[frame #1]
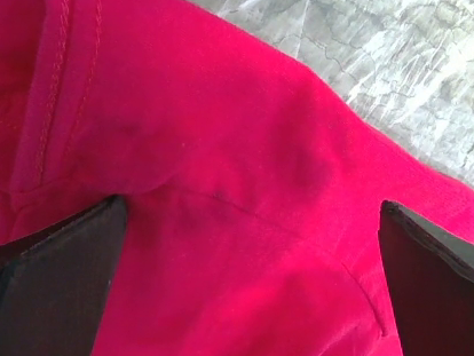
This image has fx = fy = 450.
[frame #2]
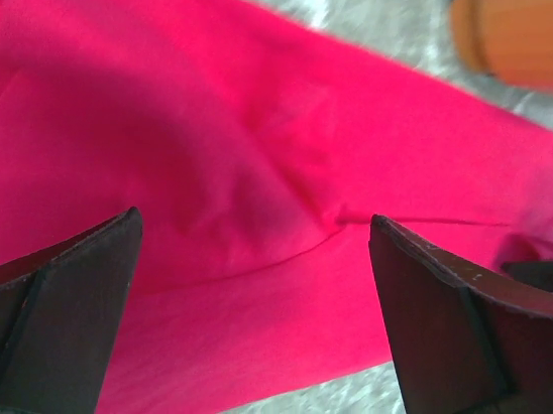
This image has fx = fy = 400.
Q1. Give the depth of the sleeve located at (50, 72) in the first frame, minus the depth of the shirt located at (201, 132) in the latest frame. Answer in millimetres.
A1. -70 mm

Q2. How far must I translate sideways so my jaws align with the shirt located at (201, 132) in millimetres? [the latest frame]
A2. 27 mm left

